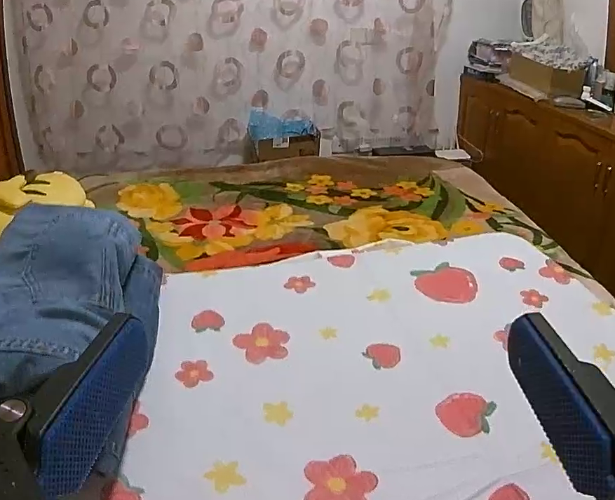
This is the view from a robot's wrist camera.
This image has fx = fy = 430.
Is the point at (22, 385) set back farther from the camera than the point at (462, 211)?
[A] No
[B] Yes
[A]
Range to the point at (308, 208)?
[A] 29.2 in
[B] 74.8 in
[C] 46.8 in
[C]
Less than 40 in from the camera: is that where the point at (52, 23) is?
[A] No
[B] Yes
[A]
